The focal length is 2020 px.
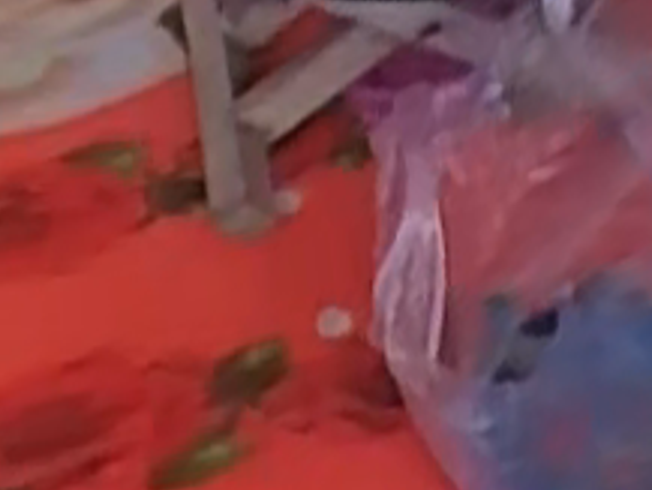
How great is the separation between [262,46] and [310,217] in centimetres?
11.4

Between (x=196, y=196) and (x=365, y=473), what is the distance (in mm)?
301

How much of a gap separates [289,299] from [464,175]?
0.188m

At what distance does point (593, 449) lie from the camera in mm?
936

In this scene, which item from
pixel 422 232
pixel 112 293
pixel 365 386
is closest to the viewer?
pixel 422 232

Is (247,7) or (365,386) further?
(247,7)

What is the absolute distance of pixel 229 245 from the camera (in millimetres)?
1192

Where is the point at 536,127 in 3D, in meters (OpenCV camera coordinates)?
(0.105, -0.059, 1.021)

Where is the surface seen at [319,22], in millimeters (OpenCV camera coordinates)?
(-4, -130, 1183)

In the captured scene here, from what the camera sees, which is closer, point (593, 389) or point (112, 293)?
point (593, 389)

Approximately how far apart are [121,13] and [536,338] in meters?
0.815

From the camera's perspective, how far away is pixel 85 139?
1.358 metres

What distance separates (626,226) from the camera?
1042mm

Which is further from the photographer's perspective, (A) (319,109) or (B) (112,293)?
(A) (319,109)

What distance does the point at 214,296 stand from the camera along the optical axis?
3.867 feet

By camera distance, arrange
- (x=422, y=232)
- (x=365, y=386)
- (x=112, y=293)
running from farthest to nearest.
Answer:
(x=112, y=293)
(x=365, y=386)
(x=422, y=232)

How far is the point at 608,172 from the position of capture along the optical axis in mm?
1031

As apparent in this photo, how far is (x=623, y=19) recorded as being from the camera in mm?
1044

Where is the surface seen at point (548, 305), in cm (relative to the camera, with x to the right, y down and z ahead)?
(11.3, 3.1, 103.7)

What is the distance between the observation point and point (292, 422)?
1.034 meters

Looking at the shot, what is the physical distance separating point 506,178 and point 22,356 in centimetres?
29.9

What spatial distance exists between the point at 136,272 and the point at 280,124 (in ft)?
0.549

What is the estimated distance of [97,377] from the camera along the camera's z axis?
1.132 m
